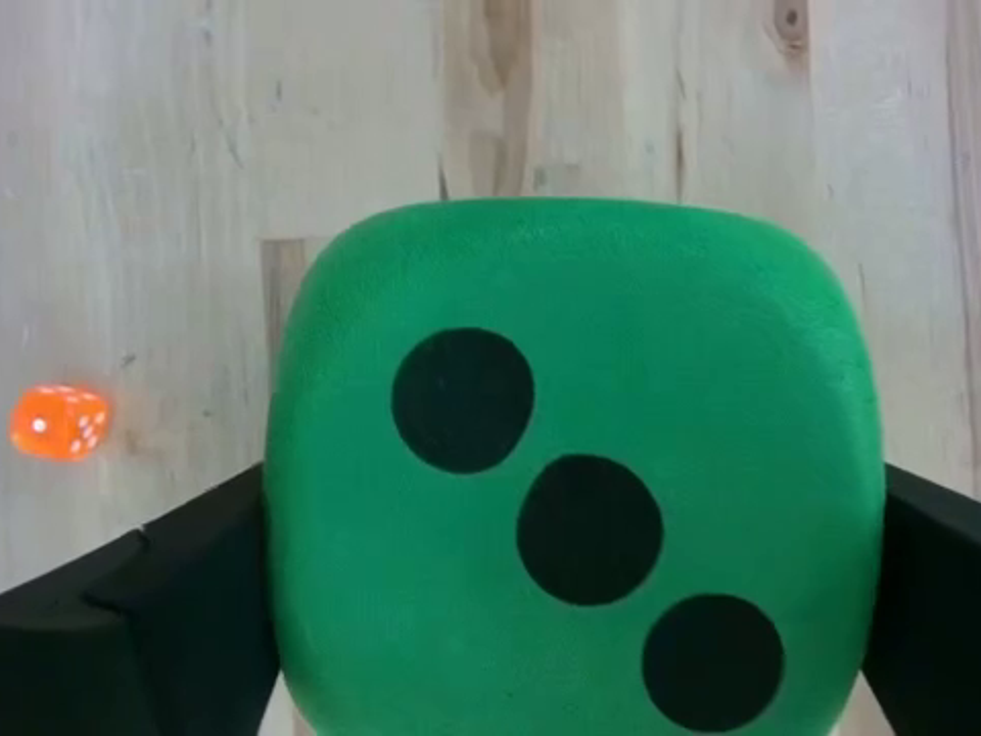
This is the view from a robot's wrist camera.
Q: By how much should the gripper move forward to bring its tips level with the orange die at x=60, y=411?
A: 0.040 m
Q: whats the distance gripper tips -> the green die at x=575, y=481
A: 0.032 m
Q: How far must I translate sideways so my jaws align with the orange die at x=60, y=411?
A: 0.112 m to the left
